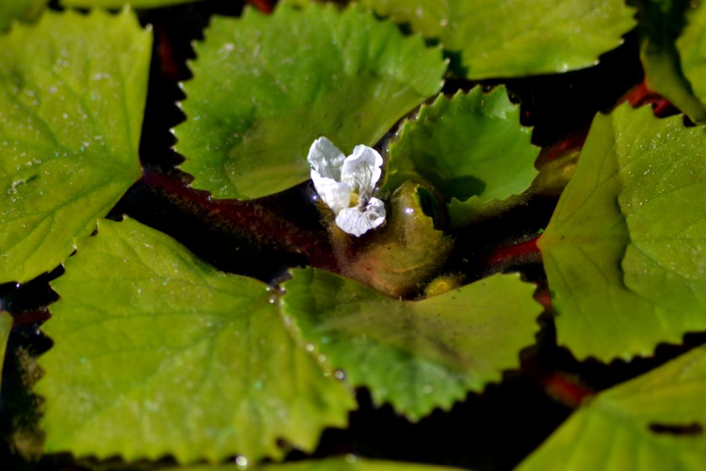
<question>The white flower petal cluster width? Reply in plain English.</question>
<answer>The span of the white flower petal cluster from edge to edge is 0.4 inches.</answer>
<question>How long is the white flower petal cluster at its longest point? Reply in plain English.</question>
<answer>The object referred to as the white flower petal cluster is roughly 0.6 inches long.</answer>
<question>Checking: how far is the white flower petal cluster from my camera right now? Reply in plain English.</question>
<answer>From the look of it, the white flower petal cluster is 6.0 inches from the camera.</answer>
